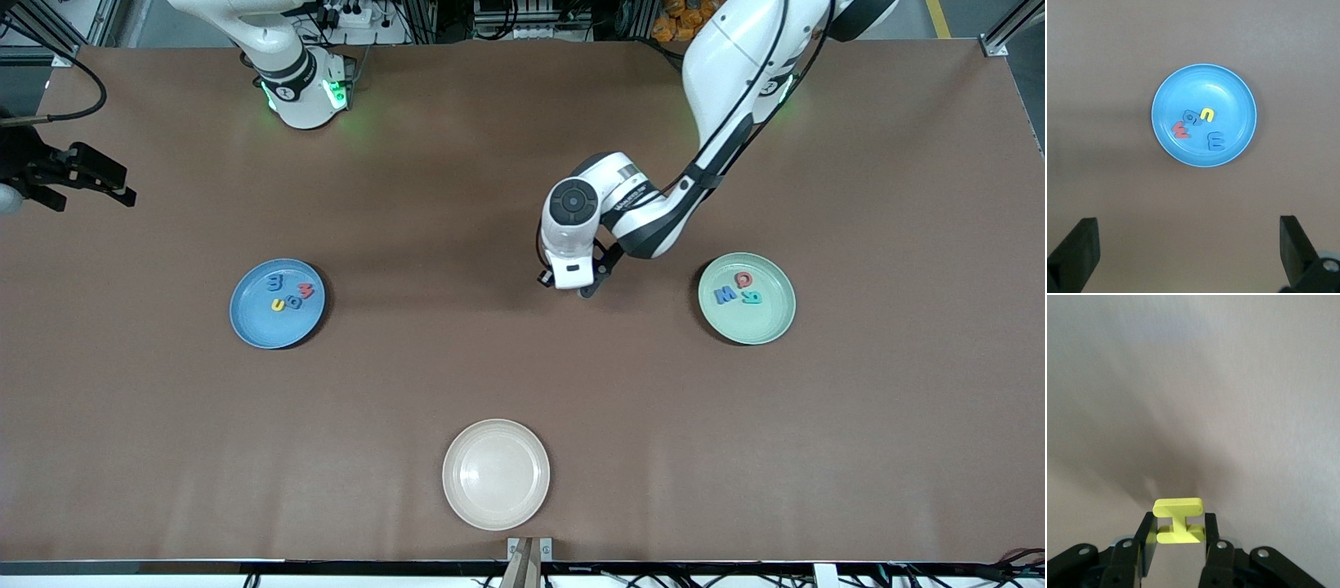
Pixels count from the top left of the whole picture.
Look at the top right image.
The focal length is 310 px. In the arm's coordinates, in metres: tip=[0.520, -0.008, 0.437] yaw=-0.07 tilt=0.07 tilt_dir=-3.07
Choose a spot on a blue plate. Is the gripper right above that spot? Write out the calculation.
Blue plate: at (1240, 94)
Going straight down, the gripper lands at: (1218, 111)
Offset right in the image ~ 0.040 m
Offset up in the image ~ 0.032 m
Image right, in the arm's axes = (cos(yaw), sin(yaw)) = (cos(-0.07), sin(-0.07)) = (0.998, -0.070)
Image up, in the arm's axes = (-sin(yaw), cos(yaw)) = (0.070, 0.998)
Move = offset right * image right + offset up * image up = 0.040 * (0.998, -0.070) + 0.032 * (0.070, 0.998) = (0.042, 0.029) m
New position = tip + move = (0.520, -0.008) + (0.042, 0.029) = (0.562, 0.021) m
Distance to move = sqrt(0.042**2 + 0.029**2) = 0.051 m
Lined up (within 0.02 m)? 0.051 >= 0.02, so no
